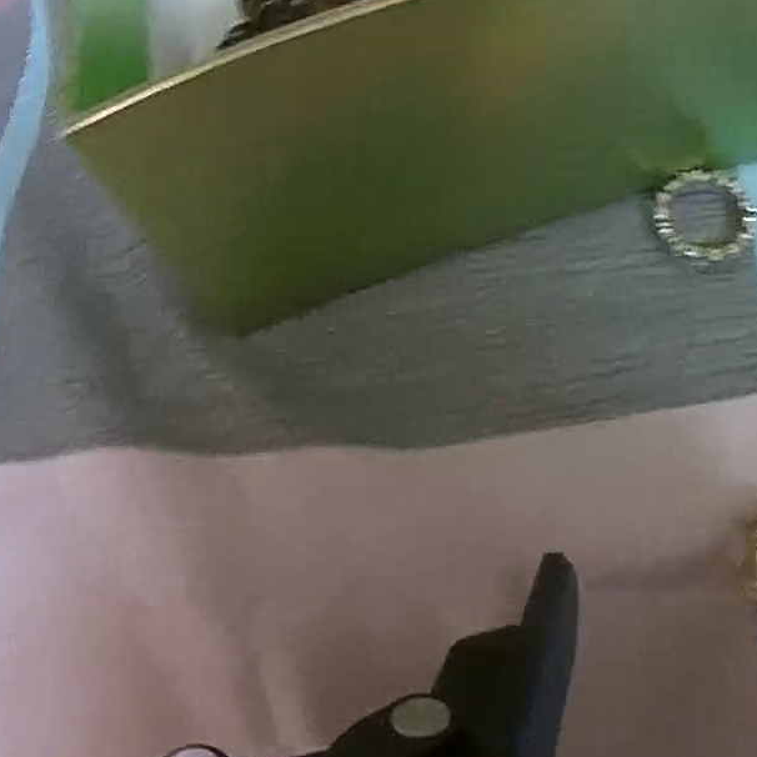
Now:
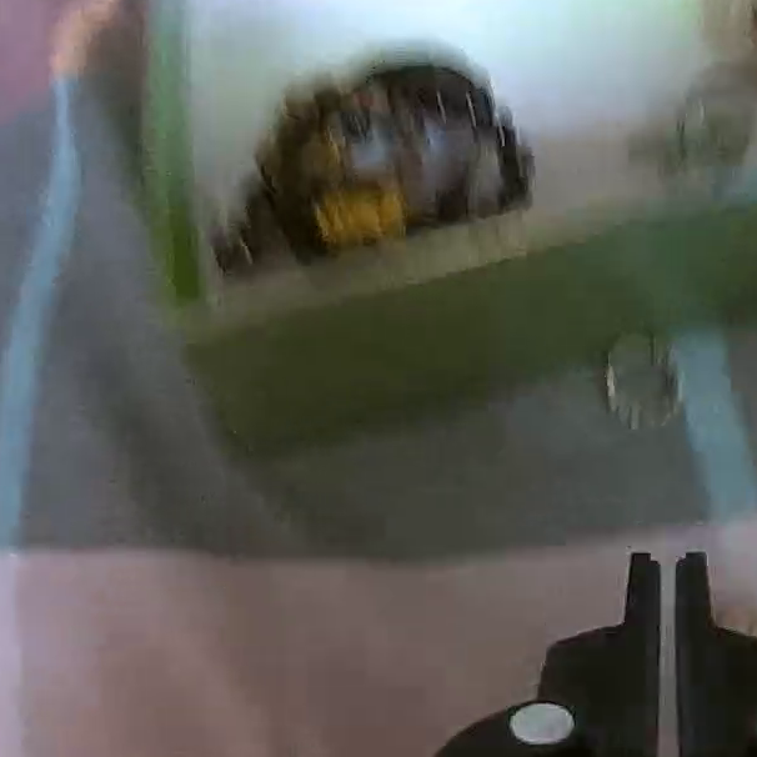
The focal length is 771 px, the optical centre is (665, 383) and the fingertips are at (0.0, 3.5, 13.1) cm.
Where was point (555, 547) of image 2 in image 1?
[600, 423]
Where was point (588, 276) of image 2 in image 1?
[620, 52]
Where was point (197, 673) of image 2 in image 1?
[162, 594]
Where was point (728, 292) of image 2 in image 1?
out of view
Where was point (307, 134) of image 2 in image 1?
out of view
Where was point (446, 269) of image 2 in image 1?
out of view
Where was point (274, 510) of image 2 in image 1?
[251, 393]
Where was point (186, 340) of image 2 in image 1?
[96, 138]
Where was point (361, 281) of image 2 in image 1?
[304, 27]
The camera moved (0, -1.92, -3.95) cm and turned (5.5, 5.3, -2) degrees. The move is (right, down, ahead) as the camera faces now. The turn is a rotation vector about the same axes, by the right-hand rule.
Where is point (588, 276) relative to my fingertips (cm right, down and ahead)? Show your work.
In image 1: (620, 52)
Lens distortion: too large to triangulate
Estimated depth: about 15.8 cm
Right of the camera = (x - centre x) * depth / focal length = (588 - 665) * 15.8 / 771 = -1.6 cm
Down from the camera = (y - centre y) * depth / focal length = (276 - 383) * 15.8 / 771 = -2.2 cm
Offset = (right, down, depth) - fingertips = (-1.6, -2.2, 15.8) - (0.0, 3.5, 13.1) = (-1.6, -5.7, 2.7) cm
Would the fingertips close on that exact spot? no
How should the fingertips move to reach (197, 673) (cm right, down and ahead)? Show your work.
In image 1: (162, 594)
Lens distortion: large, but it mostly cancels out here
With the camera's turn undone = (162, 594) rotated by (-5.5, -5.3, 2) degrees = (25, 673)
Shift in x = 25 - 197 = -172 px
Pixels from centre = 25 - 665 = -640 px
Depth = (focal length * move right - pixels from centre * move ahead) / shift = (771 * 0 - (-640) * (-3.95)) / (-172) = (0 - 2528) / (-172) = -2528 / (-172) = 14.7 cm
Right of the camera: about -11.0 cm
Down from the camera: about 6.8 cm
Offset = (right, down, depth) - fingertips = (-11.0, 6.8, 14.7) - (0.0, 3.5, 13.1) = (-11.0, 3.3, 1.6) cm
Would the fingertips close on that exact spot? no
